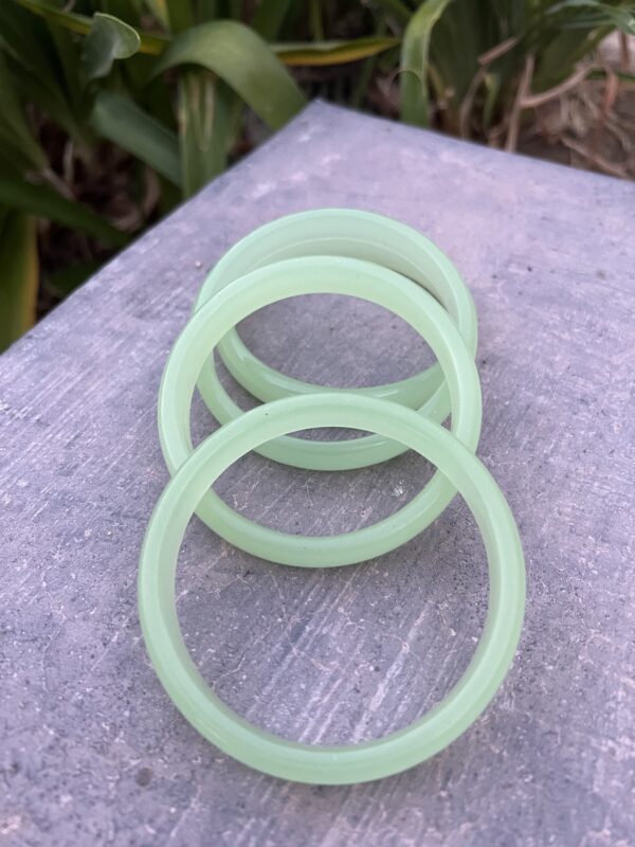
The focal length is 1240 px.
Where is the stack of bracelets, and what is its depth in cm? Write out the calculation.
Pixel: (300, 408)
Opposite edges: (325, 780), (329, 209)
Size in the image = sqrt((329 - 325)^2 + (780 - 209)^2) = 571 px
Real size ≈ 11.7 cm
Depth = focal length * real size / size in the image = 1240 * 11.7 / 571 = 25.4 cm
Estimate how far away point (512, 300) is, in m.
0.30
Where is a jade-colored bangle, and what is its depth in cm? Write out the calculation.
Pixel: (275, 745)
Opposite edges: (218, 745), (450, 434)
Size in the image = sqrt((450 - 218)^2 + (745 - 434)^2) = 388 px
Real size ≈ 7.3 cm
Depth = focal length * real size / size in the image = 1240 * 7.3 / 388 = 23.3 cm
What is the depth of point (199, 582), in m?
0.26
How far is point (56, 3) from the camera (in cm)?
32.9
